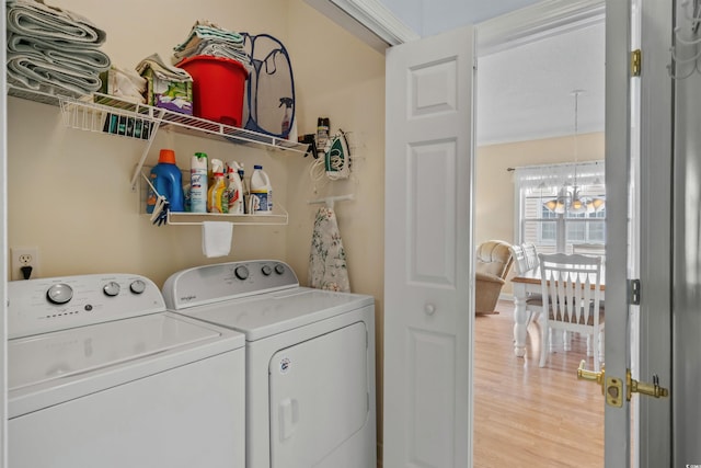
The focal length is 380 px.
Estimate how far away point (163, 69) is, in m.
1.428
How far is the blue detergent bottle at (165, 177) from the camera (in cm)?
158.0
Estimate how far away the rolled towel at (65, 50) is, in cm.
109.2
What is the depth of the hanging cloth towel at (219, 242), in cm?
163.1
